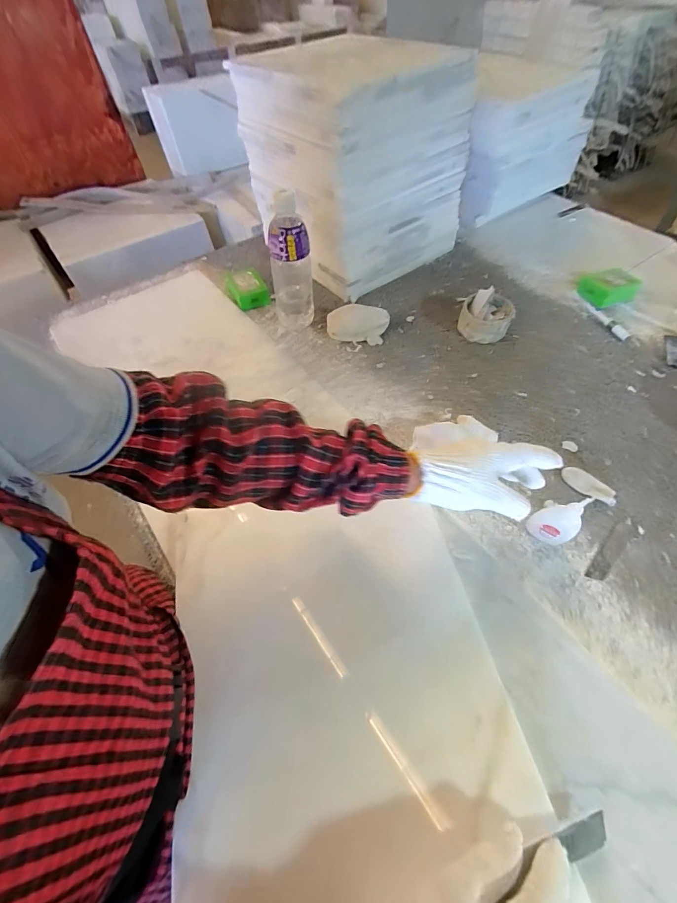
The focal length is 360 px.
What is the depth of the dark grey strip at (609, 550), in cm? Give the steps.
Edge pixels: (629, 520), (591, 580)
Real size ≈ 8.3 cm
Size in pixels = sqrt((629 - 591)^2 + (580 - 520)^2) = 71 px
Depth = focal length * real size / size in pixels = 360 * 8.3 / 71 = 42.1 cm
